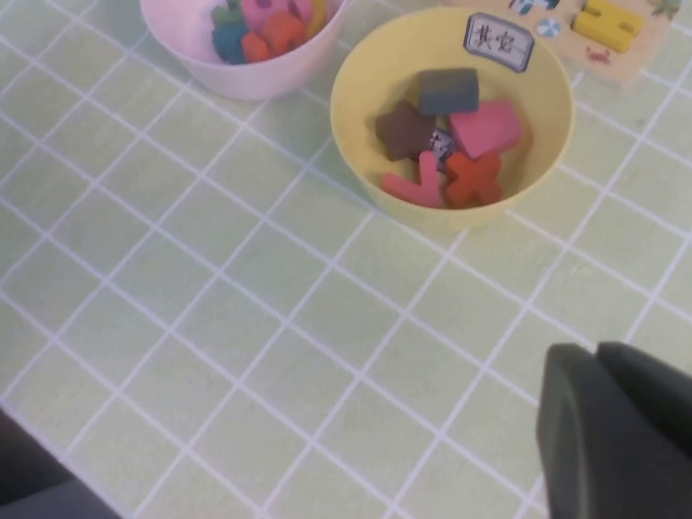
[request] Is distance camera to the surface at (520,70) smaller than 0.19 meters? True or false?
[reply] false
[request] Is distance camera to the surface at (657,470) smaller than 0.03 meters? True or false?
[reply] false
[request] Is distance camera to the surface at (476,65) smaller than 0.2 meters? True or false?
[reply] false
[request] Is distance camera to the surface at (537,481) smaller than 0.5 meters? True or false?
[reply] true
